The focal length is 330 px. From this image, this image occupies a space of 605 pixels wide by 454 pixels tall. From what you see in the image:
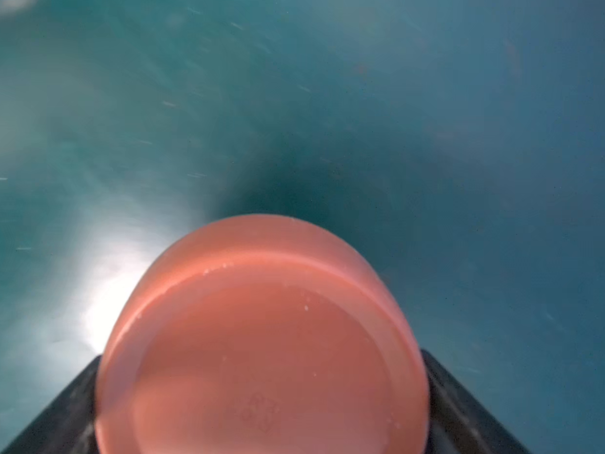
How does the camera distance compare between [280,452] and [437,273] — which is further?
[437,273]

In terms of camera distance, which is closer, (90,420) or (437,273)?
(90,420)

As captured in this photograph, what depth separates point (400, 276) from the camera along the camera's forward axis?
14.3cm

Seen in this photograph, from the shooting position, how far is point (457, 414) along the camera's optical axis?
82 millimetres

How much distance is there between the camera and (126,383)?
0.074 m

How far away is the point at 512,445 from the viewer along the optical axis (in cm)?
7.5

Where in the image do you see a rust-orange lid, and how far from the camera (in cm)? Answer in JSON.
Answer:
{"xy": [262, 298], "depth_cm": 7.4}

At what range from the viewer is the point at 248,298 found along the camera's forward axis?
0.074 meters

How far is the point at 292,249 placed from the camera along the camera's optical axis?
0.074 m

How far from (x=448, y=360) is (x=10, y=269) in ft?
0.625

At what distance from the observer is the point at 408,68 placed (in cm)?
12.8

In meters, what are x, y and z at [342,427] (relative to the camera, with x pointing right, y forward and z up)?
(0.008, 0.085, -0.043)

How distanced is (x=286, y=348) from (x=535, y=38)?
0.448ft

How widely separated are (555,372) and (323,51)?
15.0 centimetres

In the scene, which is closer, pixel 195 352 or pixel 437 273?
pixel 195 352

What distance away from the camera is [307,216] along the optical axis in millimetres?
135

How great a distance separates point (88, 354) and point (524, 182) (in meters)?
0.191

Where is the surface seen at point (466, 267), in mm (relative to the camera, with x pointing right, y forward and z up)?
(63, 144, -14)
